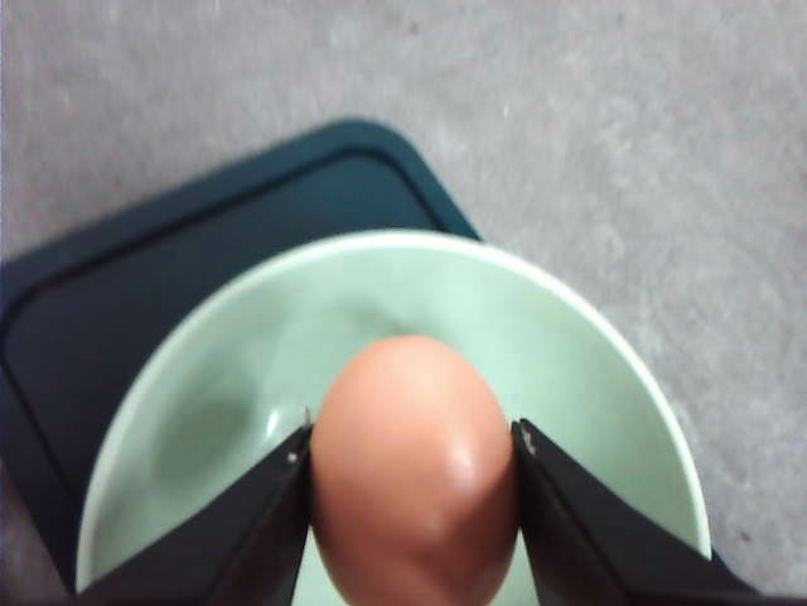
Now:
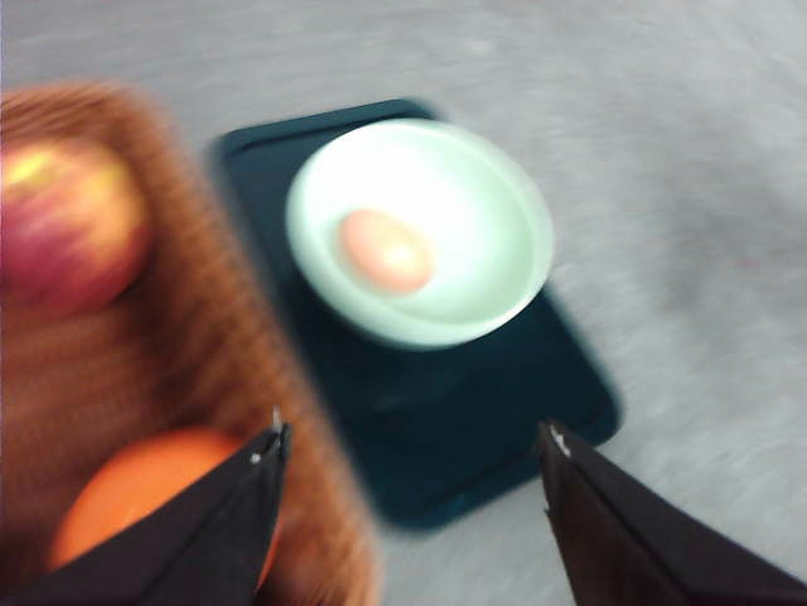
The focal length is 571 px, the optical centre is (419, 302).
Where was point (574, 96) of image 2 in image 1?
[620, 59]
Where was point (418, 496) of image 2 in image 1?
out of view
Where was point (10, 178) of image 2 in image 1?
out of view
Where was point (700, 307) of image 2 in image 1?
out of view
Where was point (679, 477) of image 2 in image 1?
out of view
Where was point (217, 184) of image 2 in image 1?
out of view
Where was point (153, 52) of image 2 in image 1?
out of view
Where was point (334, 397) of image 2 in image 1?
out of view
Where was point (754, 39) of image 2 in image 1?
out of view
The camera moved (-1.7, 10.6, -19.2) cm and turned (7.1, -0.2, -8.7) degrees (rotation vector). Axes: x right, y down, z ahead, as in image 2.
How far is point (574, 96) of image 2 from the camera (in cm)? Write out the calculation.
In image 1: (620, 59)
Lens distortion: small
With the camera's turn undone = (620, 59) rotated by (-7.1, 0.2, 8.7) degrees = (642, 170)
Parallax in y = 170 - 96 = 74 px
Pixels from centre = 170 - 302 = -132 px
Depth = (focal length · move down - pixels from centre · move ahead) / parallax = (571 · 10.6 - (-132) · (-19.2)) / 74 = (6052.6 - 2534.4) / 74 = 3518.2 / 74 = 47.5 cm
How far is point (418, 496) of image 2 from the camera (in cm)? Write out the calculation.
In image 1: out of view, so can't triangulate
Estimated depth ≈ 29.8 cm
